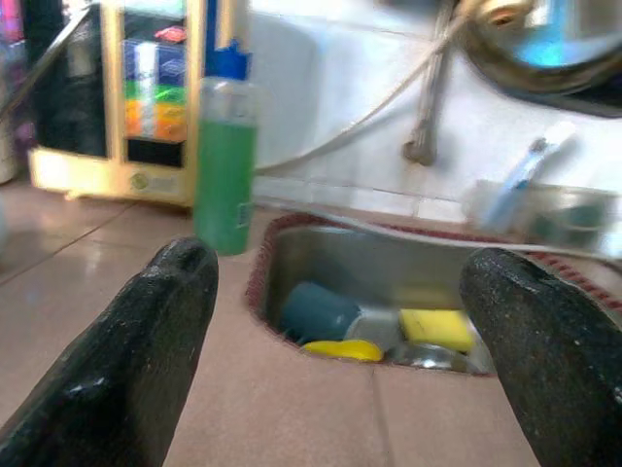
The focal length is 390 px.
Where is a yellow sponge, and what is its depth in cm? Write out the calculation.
Pixel: (445, 328)
Endpoints: (402, 327), (471, 332)
Span in the image = sqrt((471 - 402)**2 + (332 - 327)**2) = 69 px
Actual span ~ 10.3 cm
Distance = focal length * actual span / span in the image = 390 * 10.3 / 69 = 58.2 cm
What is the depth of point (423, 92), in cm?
60.2
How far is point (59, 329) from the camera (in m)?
0.263
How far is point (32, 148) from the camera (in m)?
0.474
